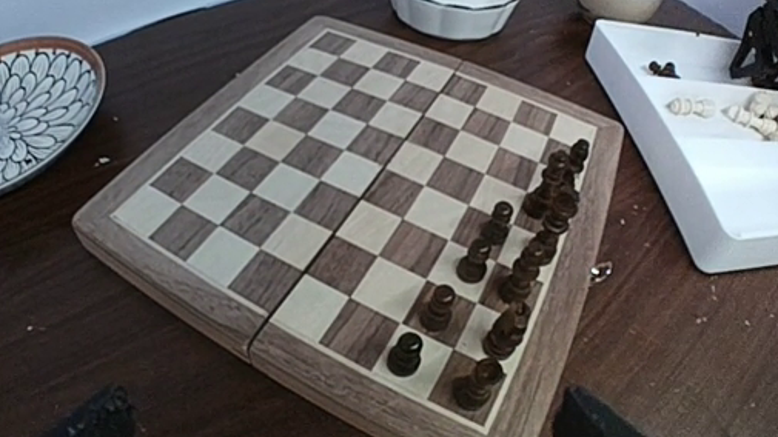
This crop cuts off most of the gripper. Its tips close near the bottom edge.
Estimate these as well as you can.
Prompt: Please say distance from gripper finger tip until the white tray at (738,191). In meters, please. Answer in a sentence.
Response: Measured at the fingertips, my distance to the white tray is 0.416 metres.

Prompt: Please say distance from gripper finger tip until the dark pawn at (407,353). In meters, please. Answer in a sentence.
Response: Measured at the fingertips, my distance to the dark pawn at (407,353) is 0.141 metres.

Prompt: Please say distance from gripper finger tip until the patterned plate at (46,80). In meters, please. Answer in a sentence.
Response: Measured at the fingertips, my distance to the patterned plate is 0.430 metres.

Prompt: Please say distance from gripper finger tip until the board at (298,219). In meters, please. Answer in a sentence.
Response: Measured at the fingertips, my distance to the board at (298,219) is 0.206 metres.

